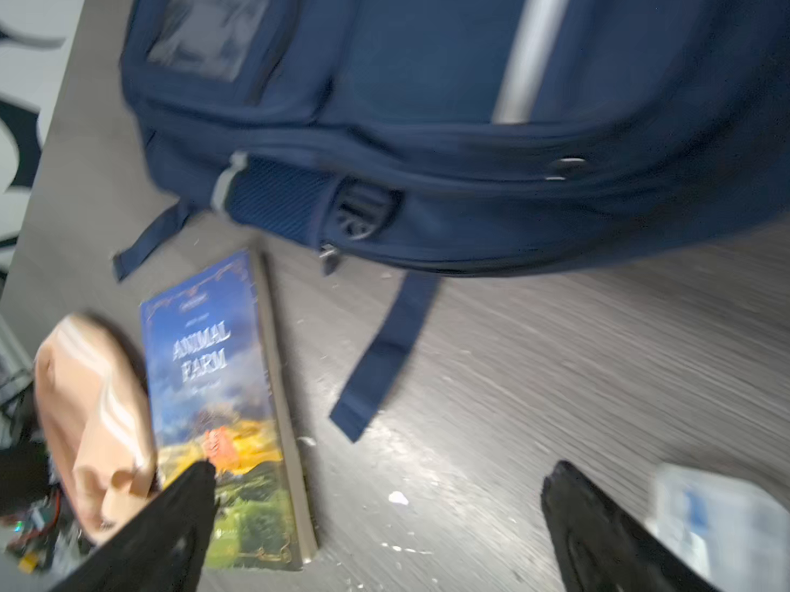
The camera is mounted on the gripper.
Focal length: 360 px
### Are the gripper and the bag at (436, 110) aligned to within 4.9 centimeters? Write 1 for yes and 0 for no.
0

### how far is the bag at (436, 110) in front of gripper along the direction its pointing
107 millimeters.

